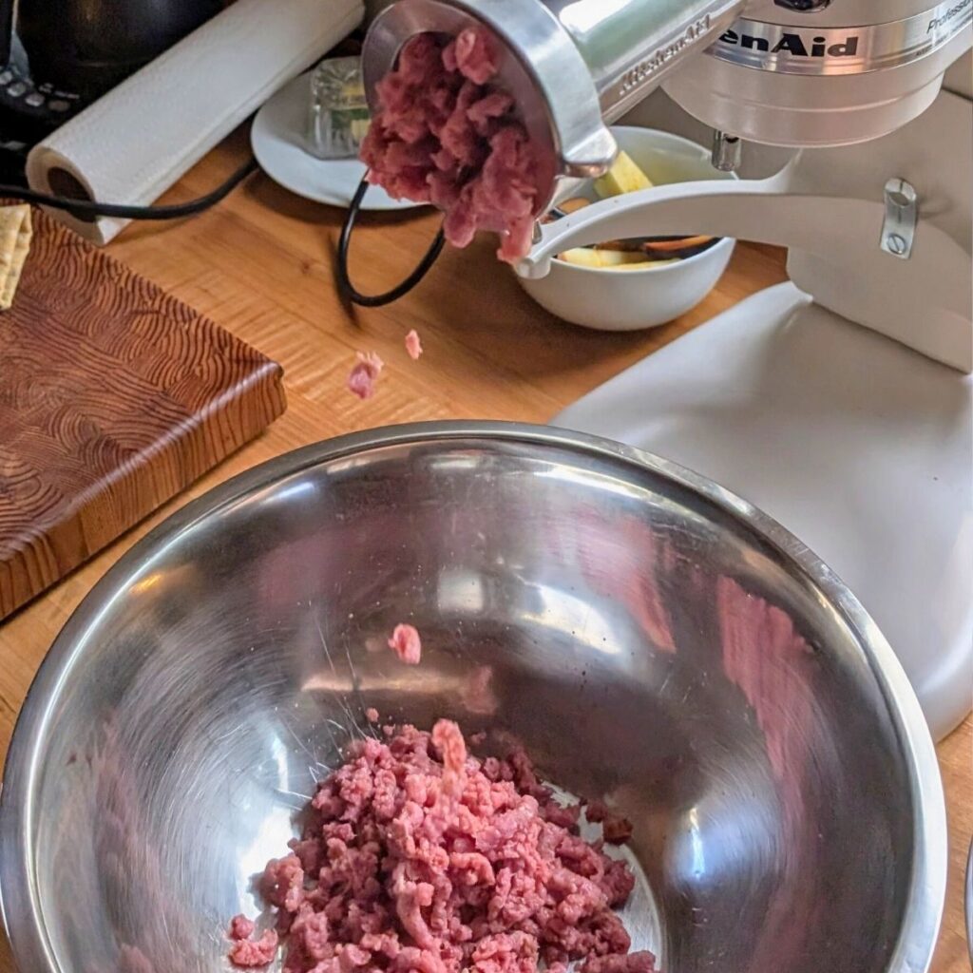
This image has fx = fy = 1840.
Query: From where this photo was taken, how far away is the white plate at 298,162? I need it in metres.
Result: 1.211 m.
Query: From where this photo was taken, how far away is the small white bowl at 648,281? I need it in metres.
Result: 1.055 m.
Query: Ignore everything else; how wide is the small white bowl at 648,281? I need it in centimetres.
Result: 12.2 cm
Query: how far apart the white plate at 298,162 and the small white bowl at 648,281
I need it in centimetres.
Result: That's roughly 28.3 cm.
